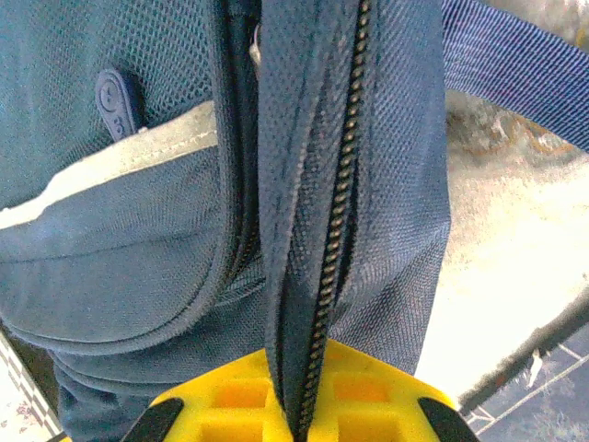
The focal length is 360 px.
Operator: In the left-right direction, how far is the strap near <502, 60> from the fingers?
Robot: Right: 6.0cm
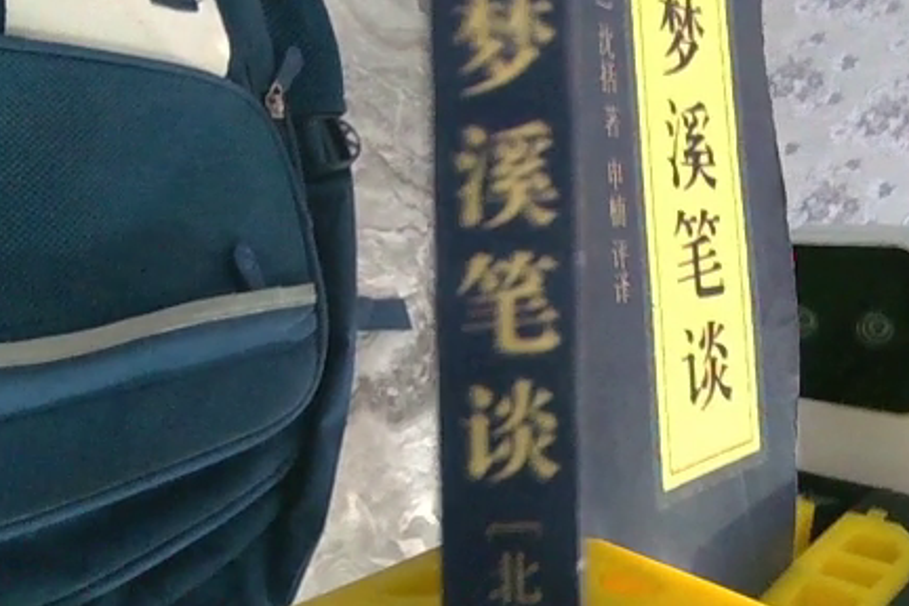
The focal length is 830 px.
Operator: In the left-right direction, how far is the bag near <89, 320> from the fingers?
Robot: Left: 14.6cm
